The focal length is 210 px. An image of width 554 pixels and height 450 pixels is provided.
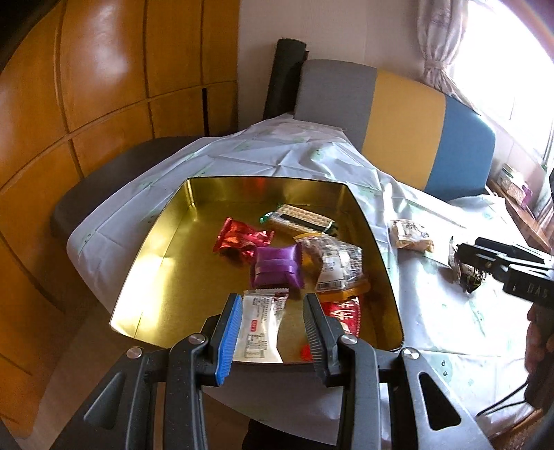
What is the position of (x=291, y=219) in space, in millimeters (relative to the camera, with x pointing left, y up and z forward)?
(-28, 33, 304)

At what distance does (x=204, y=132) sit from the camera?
42.50 inches

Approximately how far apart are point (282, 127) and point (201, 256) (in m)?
0.680

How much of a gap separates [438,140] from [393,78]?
1.202 feet

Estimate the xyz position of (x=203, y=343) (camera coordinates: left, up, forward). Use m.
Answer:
(0.026, -0.039, 0.072)

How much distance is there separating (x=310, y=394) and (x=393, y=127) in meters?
1.067

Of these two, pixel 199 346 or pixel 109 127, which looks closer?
pixel 199 346

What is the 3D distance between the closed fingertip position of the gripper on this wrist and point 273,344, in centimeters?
7.7

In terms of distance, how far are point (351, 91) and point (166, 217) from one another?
1.003 meters

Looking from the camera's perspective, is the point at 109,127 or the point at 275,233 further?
the point at 109,127

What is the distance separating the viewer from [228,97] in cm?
113.2

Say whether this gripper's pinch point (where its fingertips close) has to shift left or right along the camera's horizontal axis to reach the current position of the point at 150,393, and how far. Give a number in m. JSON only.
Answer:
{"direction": "left", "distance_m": 0.043}

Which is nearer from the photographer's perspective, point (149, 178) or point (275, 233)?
point (275, 233)

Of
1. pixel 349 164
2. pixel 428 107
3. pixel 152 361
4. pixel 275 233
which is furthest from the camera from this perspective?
pixel 428 107

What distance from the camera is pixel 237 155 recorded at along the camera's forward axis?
0.507 metres

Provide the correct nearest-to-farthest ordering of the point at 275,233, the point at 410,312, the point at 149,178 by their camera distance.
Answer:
the point at 410,312 → the point at 275,233 → the point at 149,178

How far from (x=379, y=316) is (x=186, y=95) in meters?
1.163

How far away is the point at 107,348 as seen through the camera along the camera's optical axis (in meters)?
0.629

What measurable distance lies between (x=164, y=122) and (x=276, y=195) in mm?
818

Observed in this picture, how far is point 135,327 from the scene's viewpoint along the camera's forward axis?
0.191m

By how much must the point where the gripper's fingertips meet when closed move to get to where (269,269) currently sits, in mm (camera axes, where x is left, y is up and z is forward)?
(2, 5, 102)

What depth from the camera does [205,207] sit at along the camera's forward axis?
35.5 cm

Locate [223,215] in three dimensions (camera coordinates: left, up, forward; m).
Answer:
(0.078, 0.043, 0.339)

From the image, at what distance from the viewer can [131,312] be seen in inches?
7.33

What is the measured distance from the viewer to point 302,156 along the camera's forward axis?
497 millimetres

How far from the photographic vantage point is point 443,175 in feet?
2.522

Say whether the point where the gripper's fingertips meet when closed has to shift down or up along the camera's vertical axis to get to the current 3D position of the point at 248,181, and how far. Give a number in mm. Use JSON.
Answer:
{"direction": "up", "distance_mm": 134}
